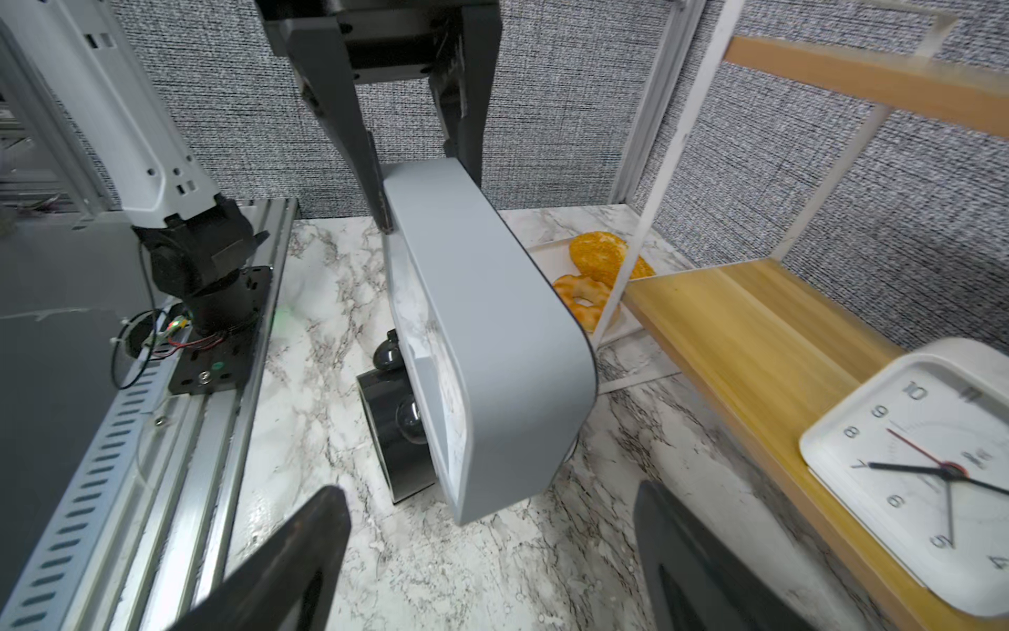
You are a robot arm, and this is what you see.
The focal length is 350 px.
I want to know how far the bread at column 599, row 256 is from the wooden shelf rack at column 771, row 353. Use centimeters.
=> 31.8 cm
